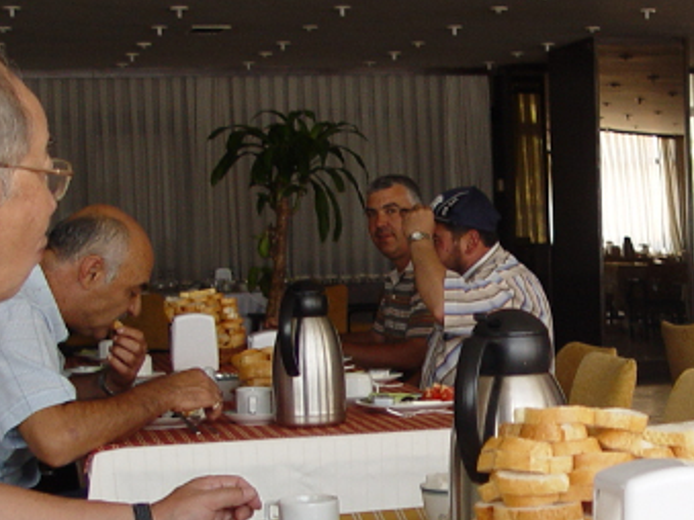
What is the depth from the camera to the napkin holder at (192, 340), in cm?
481.2
